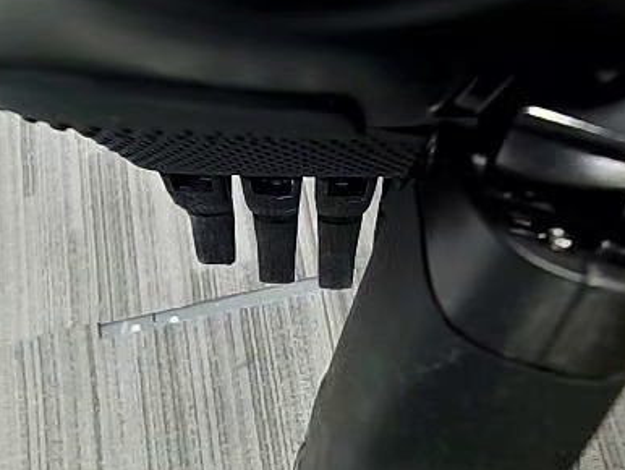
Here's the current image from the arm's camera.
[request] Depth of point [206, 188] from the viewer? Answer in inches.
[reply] 4.7 inches or so.
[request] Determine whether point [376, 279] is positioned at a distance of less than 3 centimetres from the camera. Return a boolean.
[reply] False
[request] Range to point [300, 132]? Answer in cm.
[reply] Roughly 6.6 centimetres.
